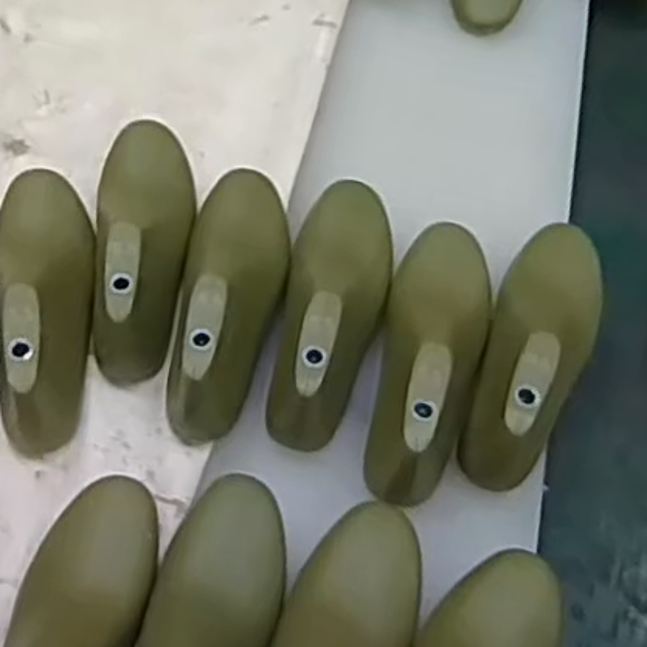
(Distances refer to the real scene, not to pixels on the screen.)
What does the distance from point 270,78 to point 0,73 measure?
24.7 cm

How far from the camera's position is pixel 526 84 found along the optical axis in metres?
0.867

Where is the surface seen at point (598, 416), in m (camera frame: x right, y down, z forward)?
(0.215, 0.073, 0.737)

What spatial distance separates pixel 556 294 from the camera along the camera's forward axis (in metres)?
0.657

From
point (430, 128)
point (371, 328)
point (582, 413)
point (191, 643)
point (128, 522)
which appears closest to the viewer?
point (191, 643)

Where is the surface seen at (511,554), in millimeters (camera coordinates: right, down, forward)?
(119, 148, 594)

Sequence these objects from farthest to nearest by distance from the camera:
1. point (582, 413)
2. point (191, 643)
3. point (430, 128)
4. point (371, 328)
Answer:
point (430, 128) > point (582, 413) > point (371, 328) > point (191, 643)

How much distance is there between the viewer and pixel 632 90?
100.2 cm

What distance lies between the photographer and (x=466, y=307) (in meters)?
0.674

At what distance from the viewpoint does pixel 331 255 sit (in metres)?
0.685

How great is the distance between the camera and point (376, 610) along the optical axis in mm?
538

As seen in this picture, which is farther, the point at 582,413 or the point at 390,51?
the point at 390,51

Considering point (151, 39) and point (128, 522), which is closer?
point (128, 522)

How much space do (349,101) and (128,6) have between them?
0.248 meters

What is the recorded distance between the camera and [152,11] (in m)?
0.876

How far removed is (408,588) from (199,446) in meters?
0.168

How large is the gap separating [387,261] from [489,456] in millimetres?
176

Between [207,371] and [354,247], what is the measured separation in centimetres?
18.2

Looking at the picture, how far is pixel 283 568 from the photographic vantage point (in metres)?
0.564

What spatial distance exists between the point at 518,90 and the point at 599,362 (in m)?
0.267

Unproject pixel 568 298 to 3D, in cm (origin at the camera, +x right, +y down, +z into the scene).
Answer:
(17.2, -1.8, 65.8)

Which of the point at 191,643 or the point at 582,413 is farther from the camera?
the point at 582,413

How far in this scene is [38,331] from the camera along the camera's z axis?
1.879 ft
